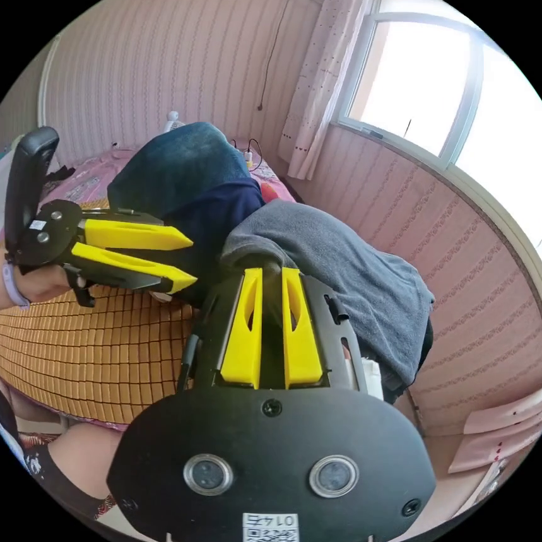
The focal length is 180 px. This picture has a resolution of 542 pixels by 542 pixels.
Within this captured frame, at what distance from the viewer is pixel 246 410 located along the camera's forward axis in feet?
0.14

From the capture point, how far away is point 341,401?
44mm

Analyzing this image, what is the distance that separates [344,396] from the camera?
45 millimetres

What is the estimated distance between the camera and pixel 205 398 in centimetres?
4.6

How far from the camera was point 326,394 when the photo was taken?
0.05m

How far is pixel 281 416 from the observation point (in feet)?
0.14

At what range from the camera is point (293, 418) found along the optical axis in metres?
0.04

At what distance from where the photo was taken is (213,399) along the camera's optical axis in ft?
0.15

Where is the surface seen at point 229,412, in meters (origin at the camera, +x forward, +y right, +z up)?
(0.043, -0.013, -0.043)

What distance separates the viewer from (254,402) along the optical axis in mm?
45
